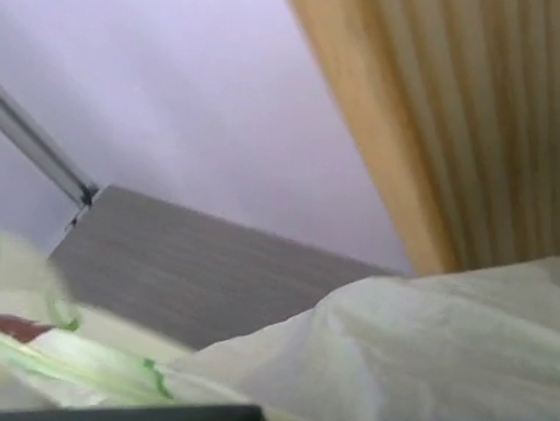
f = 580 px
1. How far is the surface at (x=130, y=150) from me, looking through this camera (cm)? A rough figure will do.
60 centimeters.
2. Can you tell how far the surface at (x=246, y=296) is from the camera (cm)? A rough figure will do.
53 centimeters.
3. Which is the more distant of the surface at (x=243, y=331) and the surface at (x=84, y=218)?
The surface at (x=84, y=218).
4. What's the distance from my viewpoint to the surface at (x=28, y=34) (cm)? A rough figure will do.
52 centimeters.
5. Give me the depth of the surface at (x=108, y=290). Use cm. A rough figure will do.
61 centimeters.
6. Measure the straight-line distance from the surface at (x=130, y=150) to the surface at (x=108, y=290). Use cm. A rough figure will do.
14 centimeters.
